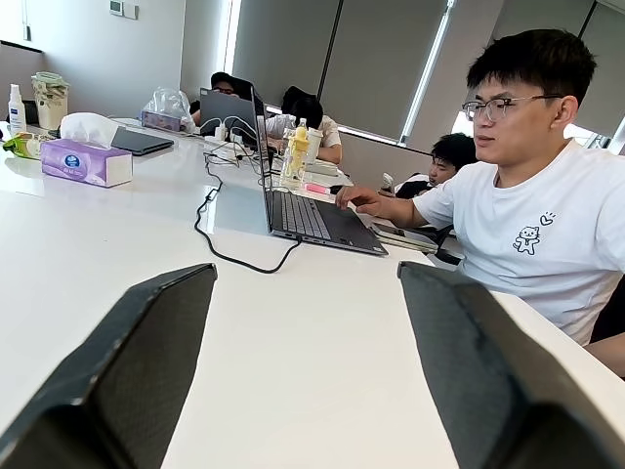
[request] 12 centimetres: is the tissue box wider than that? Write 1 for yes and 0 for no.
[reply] 0
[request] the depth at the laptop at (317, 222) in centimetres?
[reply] about 70.6 centimetres
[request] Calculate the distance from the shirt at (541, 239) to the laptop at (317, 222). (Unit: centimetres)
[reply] about 51.4 centimetres
